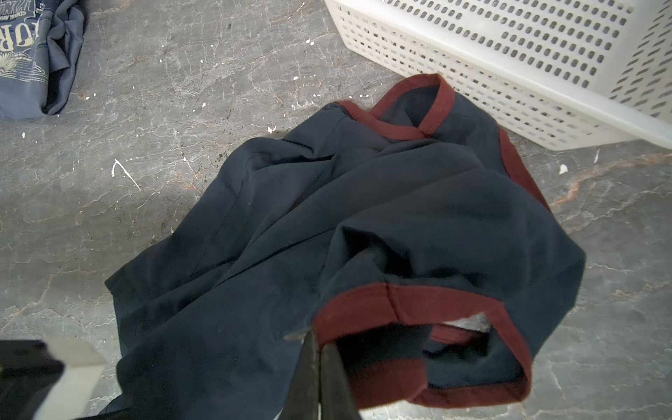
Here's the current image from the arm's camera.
what depth is the spot at pixel [492, 83] at
Reply in plain English.
The spot at pixel [492, 83] has a depth from the camera of 20.6 cm.
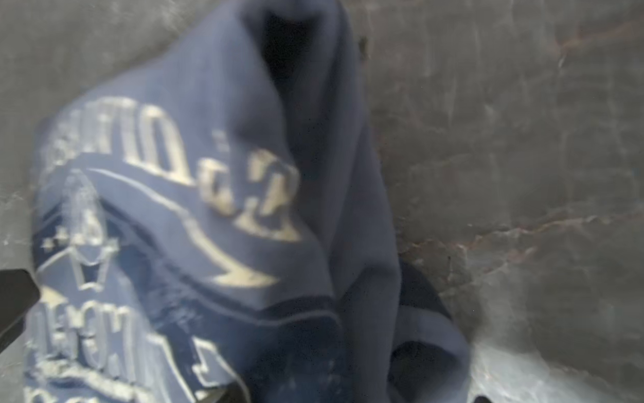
what depth is the spot at pixel [558, 353] at
Reply in plain English.
The spot at pixel [558, 353] has a depth from the camera of 9.5 cm.
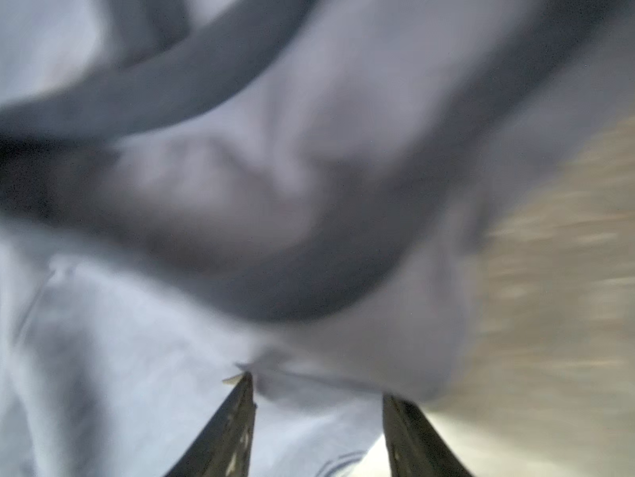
what depth is the spot at pixel [610, 137] at
Reply in plain English.
The spot at pixel [610, 137] has a depth from the camera of 7.1 cm.
